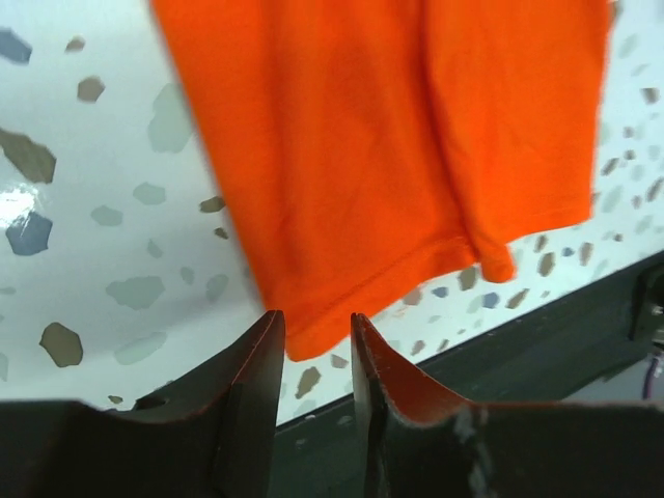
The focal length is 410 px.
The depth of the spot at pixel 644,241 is 0.319 m.
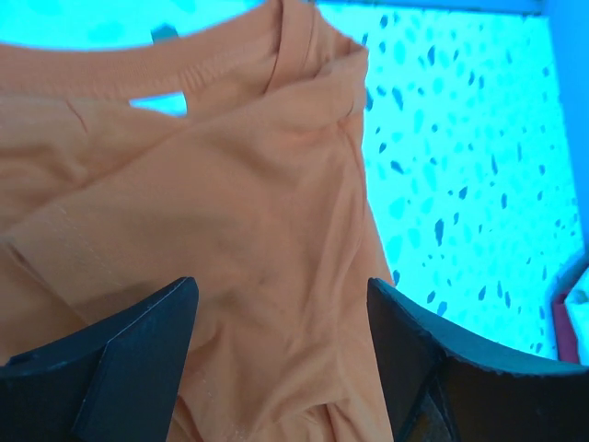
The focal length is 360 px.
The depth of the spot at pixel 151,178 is 0.161 m.
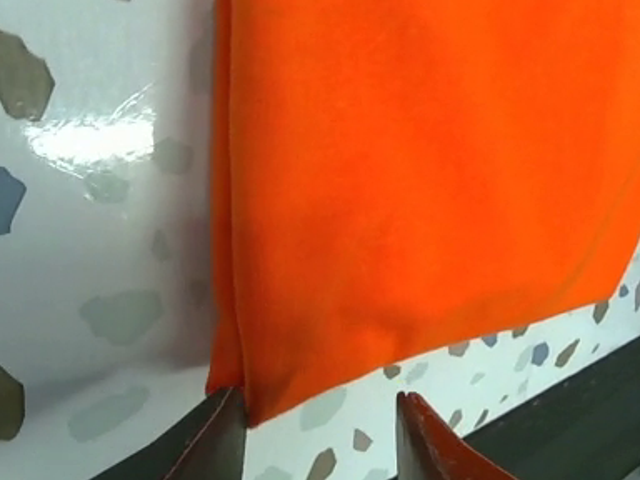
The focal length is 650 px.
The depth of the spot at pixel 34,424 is 0.150 m.
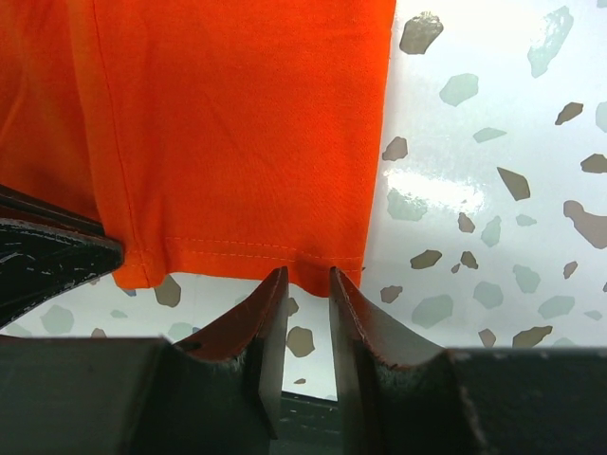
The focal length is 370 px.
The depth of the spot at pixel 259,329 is 0.086 m.
